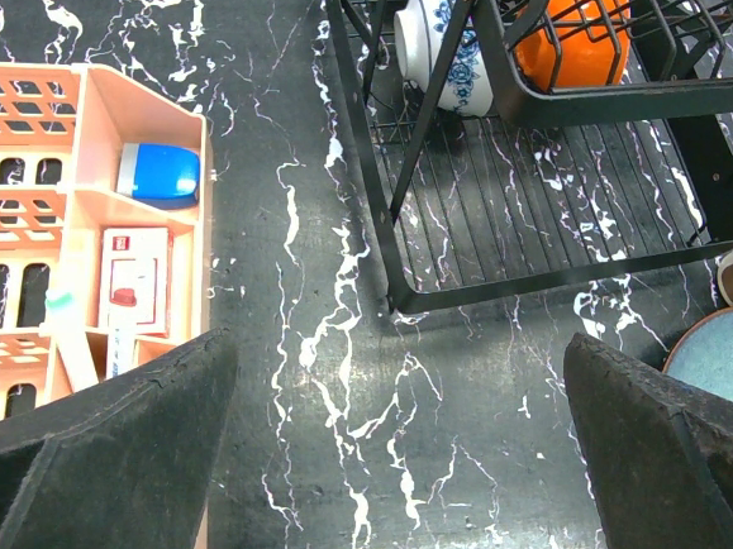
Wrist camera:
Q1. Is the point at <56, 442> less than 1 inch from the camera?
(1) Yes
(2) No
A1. 2

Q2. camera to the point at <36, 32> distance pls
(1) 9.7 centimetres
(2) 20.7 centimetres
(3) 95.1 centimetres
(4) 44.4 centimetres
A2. 4

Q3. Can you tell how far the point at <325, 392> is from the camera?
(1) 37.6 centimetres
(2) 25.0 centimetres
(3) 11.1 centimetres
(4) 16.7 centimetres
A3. 1

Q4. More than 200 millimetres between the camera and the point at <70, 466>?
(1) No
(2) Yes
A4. 1

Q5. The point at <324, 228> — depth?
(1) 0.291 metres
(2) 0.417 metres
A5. 2

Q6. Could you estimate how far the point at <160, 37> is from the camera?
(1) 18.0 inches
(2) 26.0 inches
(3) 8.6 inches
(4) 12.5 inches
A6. 1

